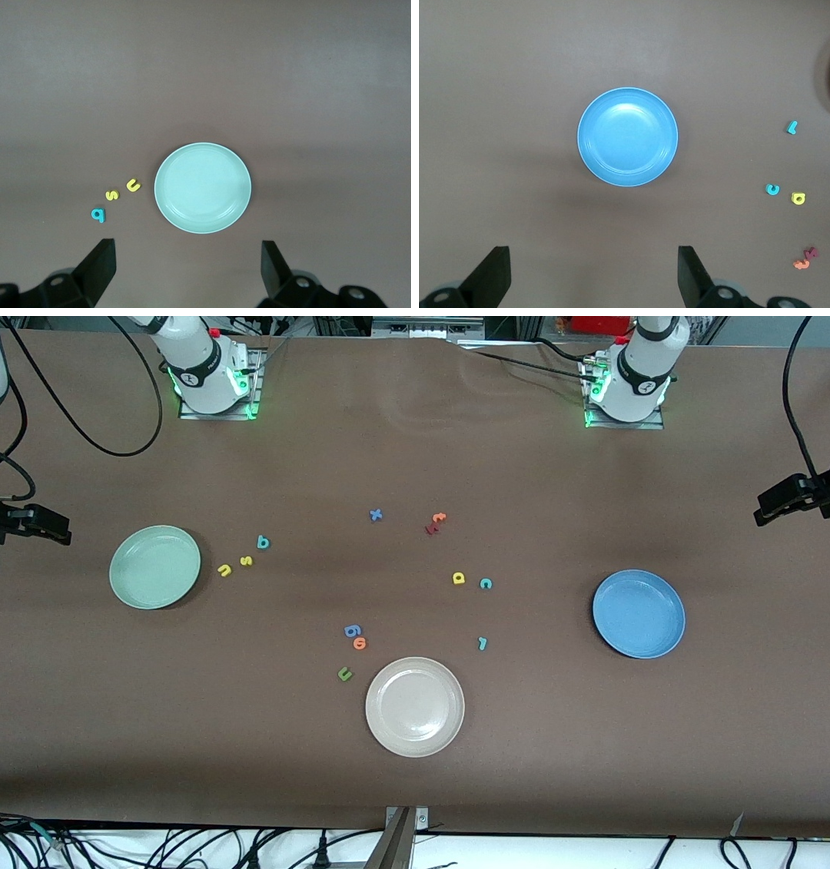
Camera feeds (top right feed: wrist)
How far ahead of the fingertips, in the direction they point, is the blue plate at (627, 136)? about 0.418 m
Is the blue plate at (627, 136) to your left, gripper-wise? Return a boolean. false
